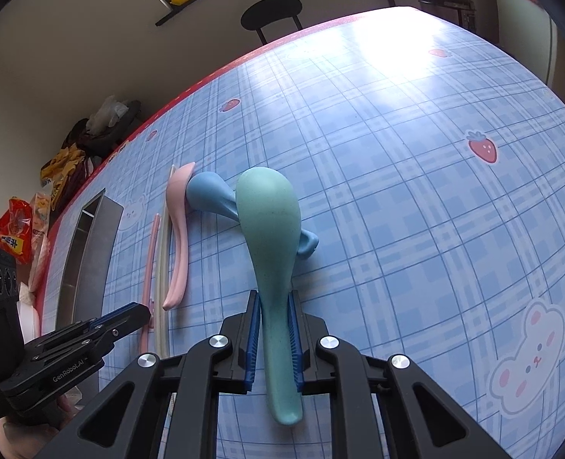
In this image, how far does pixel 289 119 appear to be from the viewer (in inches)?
7.93

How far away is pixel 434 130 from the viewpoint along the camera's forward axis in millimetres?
137

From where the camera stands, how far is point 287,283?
0.119 m

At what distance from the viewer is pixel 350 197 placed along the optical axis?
0.471 ft

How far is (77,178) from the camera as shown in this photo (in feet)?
2.043

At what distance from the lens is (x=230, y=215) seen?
0.551 feet

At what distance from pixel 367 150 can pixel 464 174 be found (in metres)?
0.071

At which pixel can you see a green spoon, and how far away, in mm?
[270,227], 114 mm

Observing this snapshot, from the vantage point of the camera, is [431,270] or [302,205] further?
[302,205]

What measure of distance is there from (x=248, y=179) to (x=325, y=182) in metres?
0.056

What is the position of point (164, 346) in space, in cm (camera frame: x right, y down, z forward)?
(-9.0, 9.0, 14.9)

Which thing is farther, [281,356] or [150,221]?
[150,221]

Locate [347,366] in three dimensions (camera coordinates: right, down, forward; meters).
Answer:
(0.021, 0.044, 0.065)

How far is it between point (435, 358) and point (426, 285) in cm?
3.9

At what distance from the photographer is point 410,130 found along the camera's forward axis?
145mm

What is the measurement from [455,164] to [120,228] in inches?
13.99

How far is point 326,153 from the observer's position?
16.7 centimetres

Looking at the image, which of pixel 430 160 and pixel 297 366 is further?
pixel 430 160
